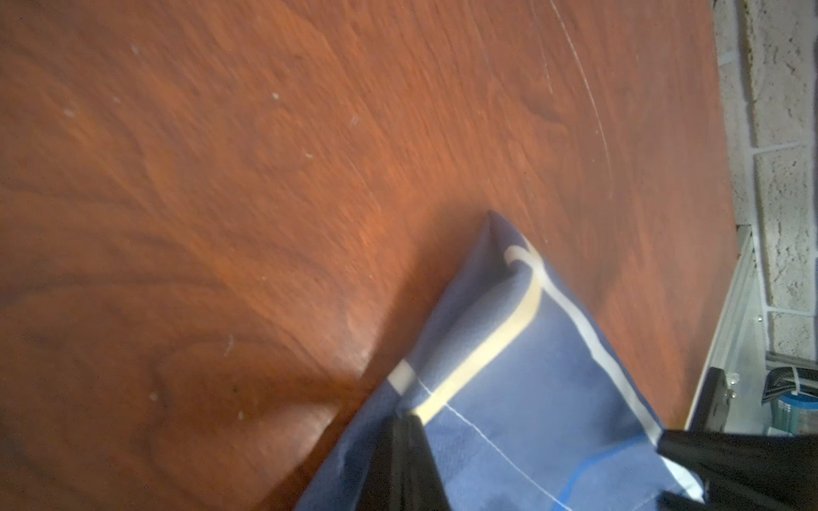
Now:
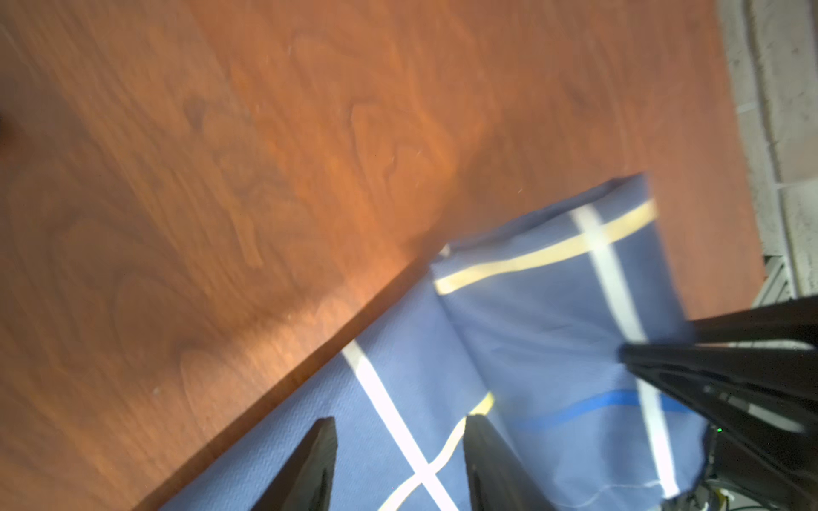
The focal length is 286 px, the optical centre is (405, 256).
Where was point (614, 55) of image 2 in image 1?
[583, 26]
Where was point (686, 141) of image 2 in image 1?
[672, 130]
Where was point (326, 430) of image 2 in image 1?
on the gripper
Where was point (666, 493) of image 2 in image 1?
moved
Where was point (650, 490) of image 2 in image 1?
moved
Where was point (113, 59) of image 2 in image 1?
out of view
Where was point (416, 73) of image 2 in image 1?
[168, 177]
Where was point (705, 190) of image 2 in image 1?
[691, 187]
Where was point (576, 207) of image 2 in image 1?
moved
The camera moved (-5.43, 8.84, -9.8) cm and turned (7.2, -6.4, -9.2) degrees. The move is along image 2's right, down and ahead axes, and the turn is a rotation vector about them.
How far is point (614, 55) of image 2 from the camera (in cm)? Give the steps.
Same point in image 1: (583, 26)
Lens distortion: small, but non-square pixels can throw off triangulation
Estimated depth ≈ 25.9 cm
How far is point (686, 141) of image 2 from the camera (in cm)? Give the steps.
Same point in image 1: (672, 130)
Lens distortion: small
With the camera's turn undone = (672, 130) rotated by (-7.2, 6.4, 9.2) degrees = (742, 208)
Shift in y = 208 − 141 = 67 px
Pixels from centre = 208 − 256 = -48 px
Depth = (focal length × move down − pixels from centre × move ahead) ÷ shift = (286 × 8.84 − (-48) × (-9.8)) ÷ 67 = (2528.24 − 470.4) ÷ 67 = 2057.84 ÷ 67 = 30.7 cm
